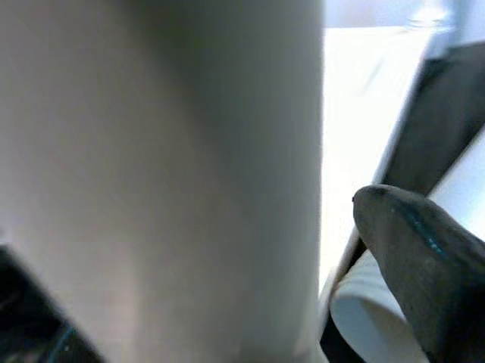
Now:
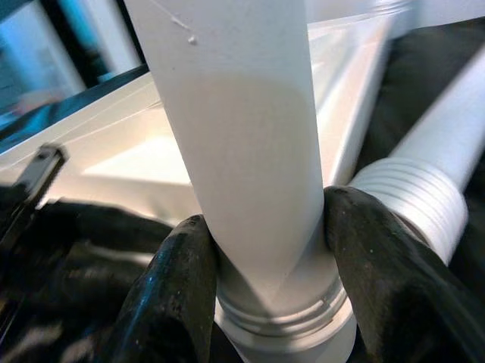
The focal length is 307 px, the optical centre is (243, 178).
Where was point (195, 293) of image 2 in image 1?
on the gripper
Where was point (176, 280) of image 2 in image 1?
on the gripper
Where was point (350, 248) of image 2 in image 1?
on the gripper
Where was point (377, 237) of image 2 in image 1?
on the gripper
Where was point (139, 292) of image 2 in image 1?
on the gripper
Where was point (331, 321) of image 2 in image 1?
out of view
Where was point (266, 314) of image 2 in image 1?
out of view
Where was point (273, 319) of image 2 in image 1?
out of view
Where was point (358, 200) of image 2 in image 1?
on the gripper
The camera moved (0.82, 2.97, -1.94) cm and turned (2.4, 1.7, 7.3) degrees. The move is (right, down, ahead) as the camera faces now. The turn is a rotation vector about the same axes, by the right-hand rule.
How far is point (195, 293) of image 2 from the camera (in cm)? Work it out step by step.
Same point in image 1: it moves with the camera, so can't triangulate
Depth ≈ 6.7 cm
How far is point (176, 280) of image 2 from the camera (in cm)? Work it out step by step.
Same point in image 1: it moves with the camera, so can't triangulate
Depth ≈ 6.5 cm
